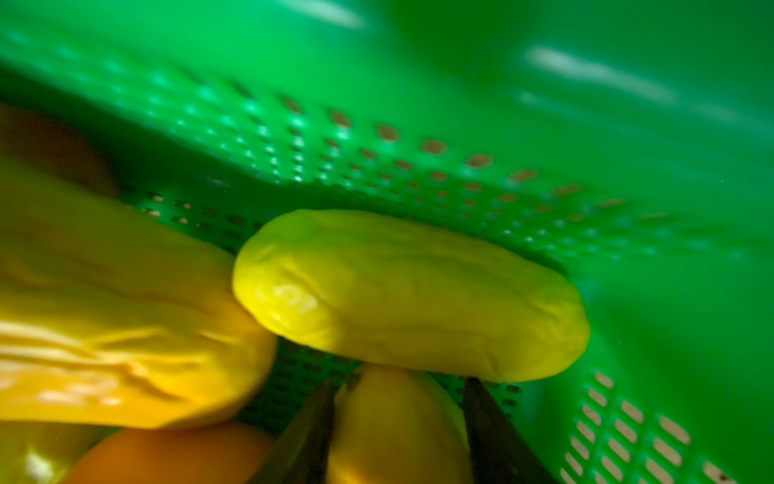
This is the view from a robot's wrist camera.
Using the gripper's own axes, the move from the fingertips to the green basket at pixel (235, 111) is 1.5 inches left, 3.3 inches up and 0.2 inches forward.
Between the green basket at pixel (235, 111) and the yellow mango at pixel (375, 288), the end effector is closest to the yellow mango.
